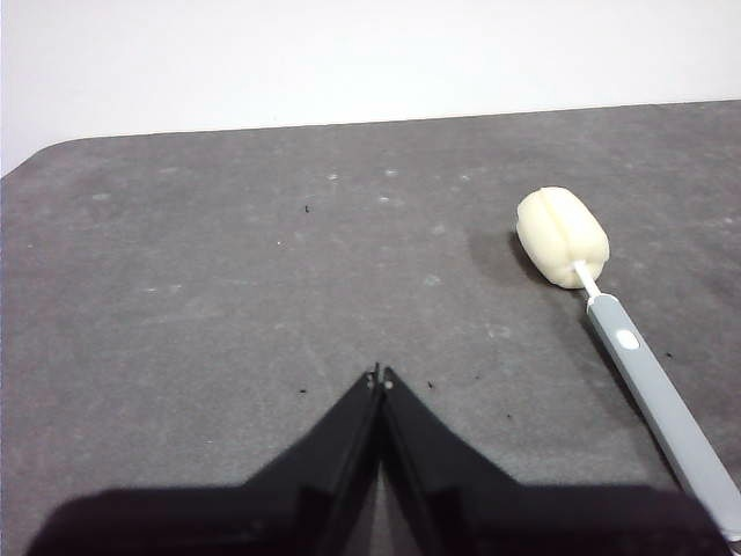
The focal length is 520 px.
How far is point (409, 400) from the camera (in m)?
0.111
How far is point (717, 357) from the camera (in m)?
0.314
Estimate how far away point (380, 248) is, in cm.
43.6
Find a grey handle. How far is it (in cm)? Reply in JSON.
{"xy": [698, 468], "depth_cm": 23.3}
